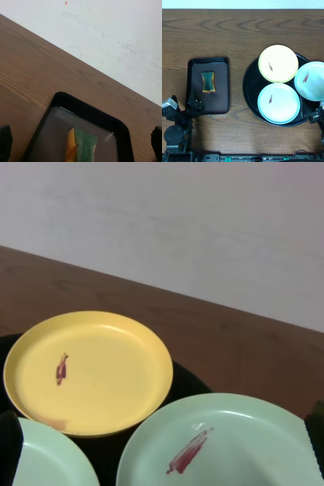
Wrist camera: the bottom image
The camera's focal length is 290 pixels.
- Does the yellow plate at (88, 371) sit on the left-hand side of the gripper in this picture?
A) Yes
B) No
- A
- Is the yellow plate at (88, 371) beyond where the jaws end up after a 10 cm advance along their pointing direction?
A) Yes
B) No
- A
